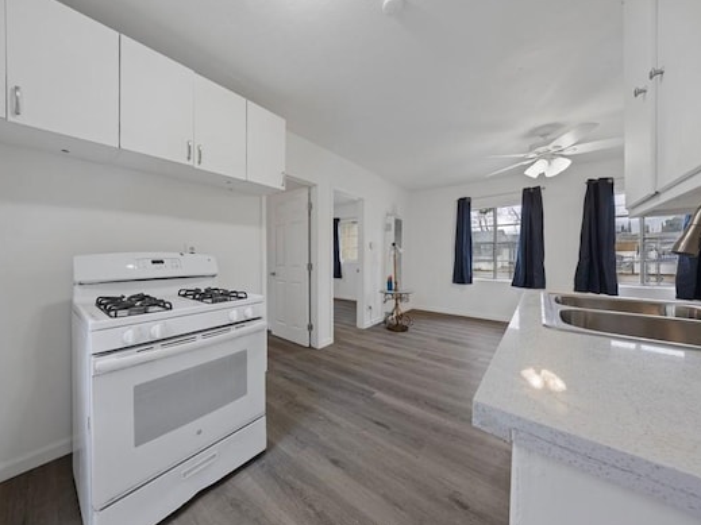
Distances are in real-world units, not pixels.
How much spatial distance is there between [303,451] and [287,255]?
2.31 metres

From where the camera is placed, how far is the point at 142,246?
174cm

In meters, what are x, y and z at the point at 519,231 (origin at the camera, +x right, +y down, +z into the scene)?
(2.62, -0.50, 4.85)

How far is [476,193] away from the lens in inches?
201

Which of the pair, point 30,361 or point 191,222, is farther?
point 191,222

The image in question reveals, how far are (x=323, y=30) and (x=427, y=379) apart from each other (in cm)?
277

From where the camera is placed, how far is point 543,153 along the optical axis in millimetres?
3063

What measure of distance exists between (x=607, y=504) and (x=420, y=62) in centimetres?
222

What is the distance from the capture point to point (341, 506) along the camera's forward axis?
1.35 m

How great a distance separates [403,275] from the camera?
569cm

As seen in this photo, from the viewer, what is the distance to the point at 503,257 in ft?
16.9

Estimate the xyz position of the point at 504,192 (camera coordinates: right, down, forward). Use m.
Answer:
(2.43, -1.15, 4.91)

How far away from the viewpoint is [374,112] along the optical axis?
8.36 feet

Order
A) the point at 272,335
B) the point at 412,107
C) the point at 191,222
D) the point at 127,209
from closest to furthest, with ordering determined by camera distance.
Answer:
the point at 127,209 < the point at 191,222 < the point at 412,107 < the point at 272,335

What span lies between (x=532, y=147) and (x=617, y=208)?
208 cm

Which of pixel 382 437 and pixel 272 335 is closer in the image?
pixel 382 437

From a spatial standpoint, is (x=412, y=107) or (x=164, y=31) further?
(x=412, y=107)

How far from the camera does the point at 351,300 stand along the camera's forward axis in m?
6.66

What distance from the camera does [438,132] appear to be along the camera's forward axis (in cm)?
307

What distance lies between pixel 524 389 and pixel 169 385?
1.29 m

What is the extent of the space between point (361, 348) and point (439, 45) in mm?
2905

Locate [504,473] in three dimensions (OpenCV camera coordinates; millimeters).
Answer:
(805, 1134, 1652)

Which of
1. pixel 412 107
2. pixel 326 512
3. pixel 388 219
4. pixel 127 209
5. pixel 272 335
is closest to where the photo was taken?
pixel 326 512
